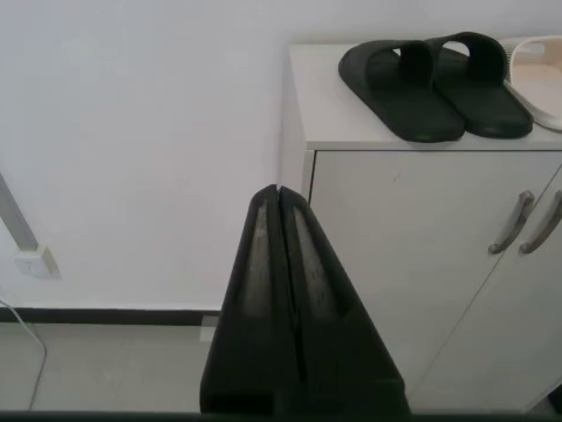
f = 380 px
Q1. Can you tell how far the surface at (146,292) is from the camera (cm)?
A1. 100.4 cm

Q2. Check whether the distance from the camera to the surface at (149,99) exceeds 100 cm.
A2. nope

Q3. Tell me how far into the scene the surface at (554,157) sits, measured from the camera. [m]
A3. 0.427 m

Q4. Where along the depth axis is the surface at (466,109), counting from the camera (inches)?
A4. 16.6 in

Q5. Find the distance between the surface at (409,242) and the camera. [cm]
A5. 49.2 cm

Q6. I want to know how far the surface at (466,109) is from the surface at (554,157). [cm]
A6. 10.5 cm

